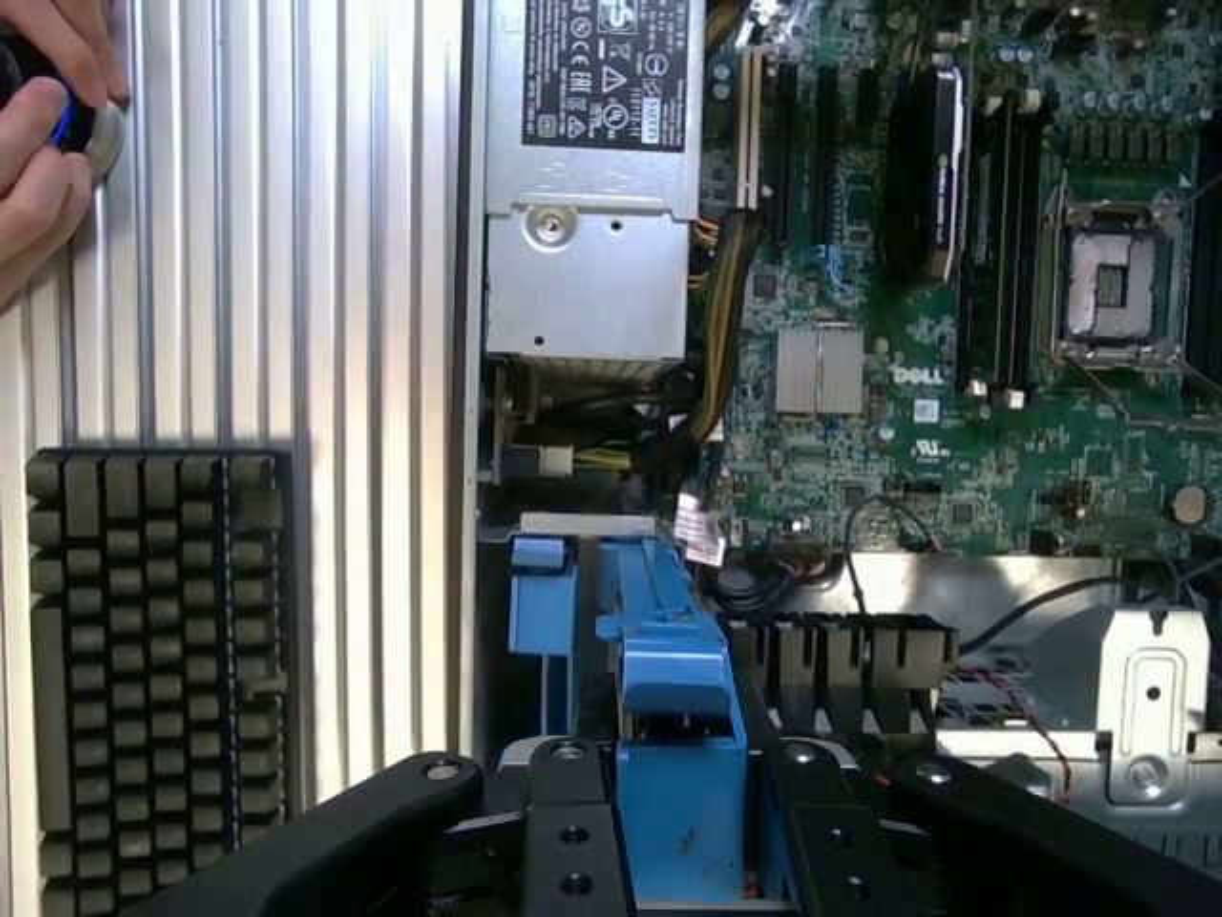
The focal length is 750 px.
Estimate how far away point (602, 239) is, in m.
0.235
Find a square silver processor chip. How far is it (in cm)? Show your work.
Pixel: (1110, 304)
Endpoints: (1109, 341), (1112, 234)
Size in the image = √((1112 - 1109)² + (341 - 234)²) = 107 px
Actual size ≈ 5.6 cm
Depth = focal length · actual size / size in the image = 750 · 5.6 / 107 = 39.3 cm
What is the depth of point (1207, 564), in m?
0.380
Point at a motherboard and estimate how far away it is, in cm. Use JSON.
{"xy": [982, 342], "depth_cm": 37.1}
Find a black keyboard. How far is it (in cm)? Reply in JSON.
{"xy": [159, 568], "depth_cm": 36.7}
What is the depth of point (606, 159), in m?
0.233
